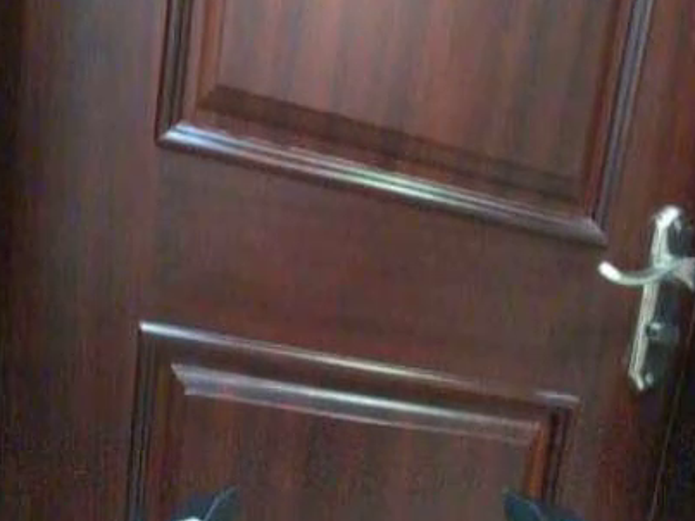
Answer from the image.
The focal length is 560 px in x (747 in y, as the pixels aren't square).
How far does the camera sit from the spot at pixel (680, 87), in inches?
Close to 22.6 in.
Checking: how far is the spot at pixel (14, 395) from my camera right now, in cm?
I'd say 48.8 cm.
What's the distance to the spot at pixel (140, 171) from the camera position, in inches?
That's 19.7 in.
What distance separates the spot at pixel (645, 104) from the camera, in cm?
Estimated at 56.9 cm.
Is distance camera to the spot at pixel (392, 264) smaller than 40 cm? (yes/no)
no
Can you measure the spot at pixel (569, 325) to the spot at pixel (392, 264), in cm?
About 19.6 cm, straight-line.
